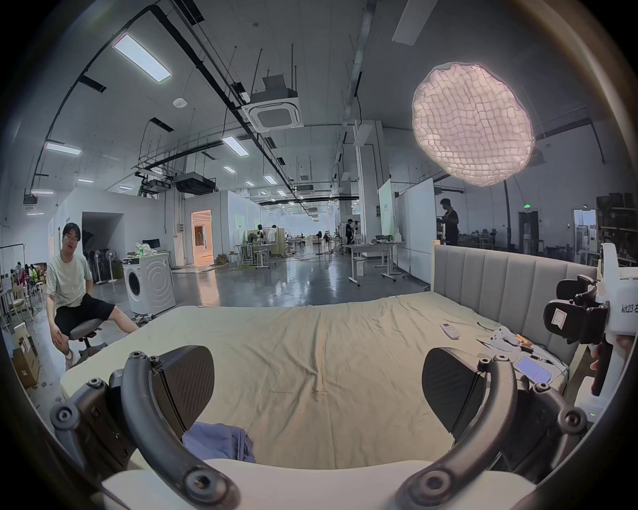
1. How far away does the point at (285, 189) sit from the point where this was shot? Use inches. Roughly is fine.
291 in
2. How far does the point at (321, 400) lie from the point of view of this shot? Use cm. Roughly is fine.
44 cm
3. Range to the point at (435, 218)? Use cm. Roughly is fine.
256 cm
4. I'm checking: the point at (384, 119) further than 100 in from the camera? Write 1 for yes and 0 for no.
1
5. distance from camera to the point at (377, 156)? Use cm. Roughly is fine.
582 cm
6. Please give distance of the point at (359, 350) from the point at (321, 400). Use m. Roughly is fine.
0.29 m
